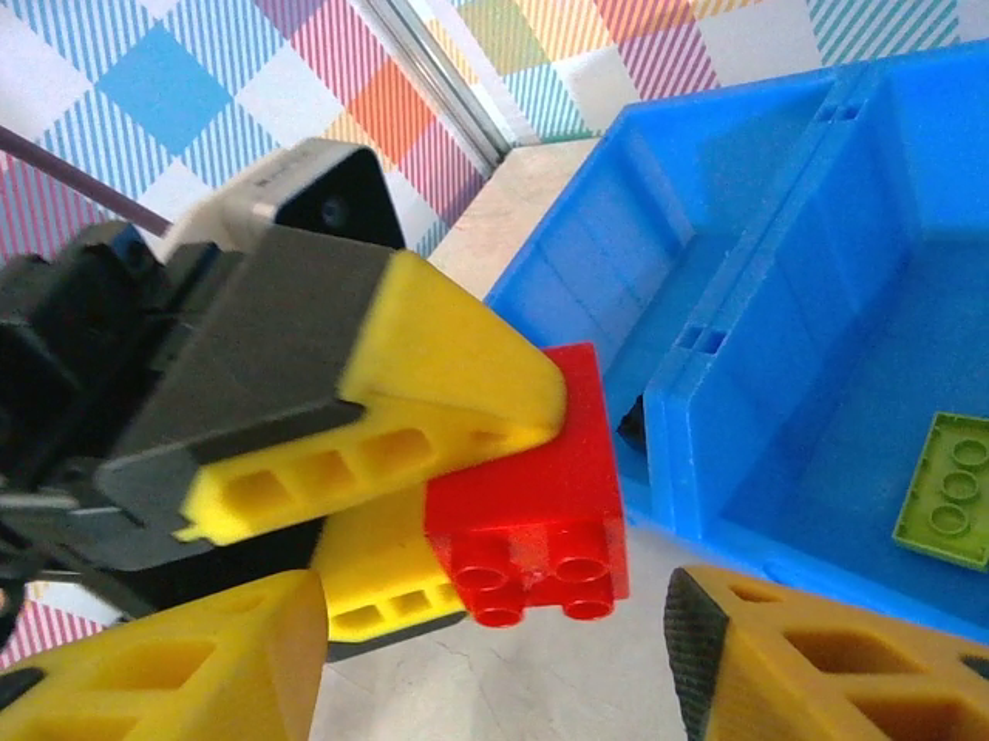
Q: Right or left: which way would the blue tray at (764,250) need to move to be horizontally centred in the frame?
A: left
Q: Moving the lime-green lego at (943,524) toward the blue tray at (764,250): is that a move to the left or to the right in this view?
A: left
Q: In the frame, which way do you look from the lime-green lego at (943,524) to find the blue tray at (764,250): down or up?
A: up
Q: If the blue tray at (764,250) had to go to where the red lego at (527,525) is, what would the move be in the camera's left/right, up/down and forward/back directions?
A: left 0.11 metres, then down 0.08 metres, then back 0.17 metres
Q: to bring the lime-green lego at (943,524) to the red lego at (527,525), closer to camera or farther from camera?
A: closer
